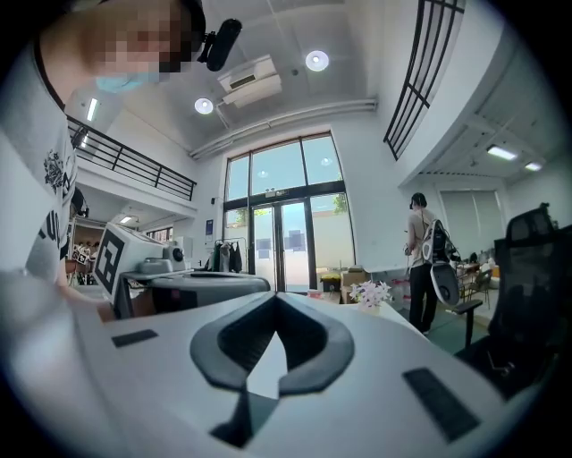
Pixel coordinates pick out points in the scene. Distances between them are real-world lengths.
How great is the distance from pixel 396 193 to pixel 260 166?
3425 millimetres

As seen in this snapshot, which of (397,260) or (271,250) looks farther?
(271,250)

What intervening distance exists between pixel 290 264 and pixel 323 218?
1.267 meters

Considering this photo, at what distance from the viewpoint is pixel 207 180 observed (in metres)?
3.871

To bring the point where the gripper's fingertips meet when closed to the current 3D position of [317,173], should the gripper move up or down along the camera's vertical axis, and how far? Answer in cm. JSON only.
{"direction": "up", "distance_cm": 138.7}

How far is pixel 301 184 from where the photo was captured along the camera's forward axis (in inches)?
125.85

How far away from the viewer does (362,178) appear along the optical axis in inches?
98.04

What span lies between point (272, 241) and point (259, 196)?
3.937 feet

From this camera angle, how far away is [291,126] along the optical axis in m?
3.194

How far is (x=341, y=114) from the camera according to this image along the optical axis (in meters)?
2.763

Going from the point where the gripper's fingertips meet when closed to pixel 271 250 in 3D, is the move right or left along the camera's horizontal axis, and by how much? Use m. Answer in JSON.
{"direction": "left", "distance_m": 0.166}

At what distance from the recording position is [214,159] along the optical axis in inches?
154.47

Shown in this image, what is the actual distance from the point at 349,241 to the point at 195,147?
5.562 m

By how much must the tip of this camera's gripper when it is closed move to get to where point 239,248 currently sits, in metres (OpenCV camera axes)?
(-0.964, 0.448, 3.222)

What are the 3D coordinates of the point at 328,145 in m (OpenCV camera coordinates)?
(1.317, -2.187, 3.119)

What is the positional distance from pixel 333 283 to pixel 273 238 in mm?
1669

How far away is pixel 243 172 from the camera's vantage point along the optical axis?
3824 millimetres

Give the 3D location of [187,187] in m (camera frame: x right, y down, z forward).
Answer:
(-2.923, -1.317, 3.776)

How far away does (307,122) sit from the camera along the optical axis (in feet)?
10.075

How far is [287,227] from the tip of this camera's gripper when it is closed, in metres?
3.072

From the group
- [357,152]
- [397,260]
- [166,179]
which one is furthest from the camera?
[166,179]

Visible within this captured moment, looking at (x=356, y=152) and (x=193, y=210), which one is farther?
(x=193, y=210)

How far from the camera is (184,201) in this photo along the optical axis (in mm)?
3437

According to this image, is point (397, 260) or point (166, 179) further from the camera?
point (166, 179)

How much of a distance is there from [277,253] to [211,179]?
9.931 ft

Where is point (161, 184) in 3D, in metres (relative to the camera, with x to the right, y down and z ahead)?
(-3.093, -1.156, 2.827)

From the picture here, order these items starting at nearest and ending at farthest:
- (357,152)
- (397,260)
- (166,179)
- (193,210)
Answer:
1. (397,260)
2. (357,152)
3. (166,179)
4. (193,210)
